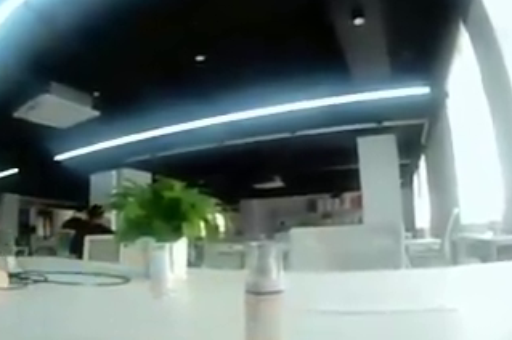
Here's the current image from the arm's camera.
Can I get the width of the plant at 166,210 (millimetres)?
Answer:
Around 183 millimetres
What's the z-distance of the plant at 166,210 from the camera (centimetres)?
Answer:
Around 96 centimetres
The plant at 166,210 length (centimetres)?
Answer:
Around 32 centimetres
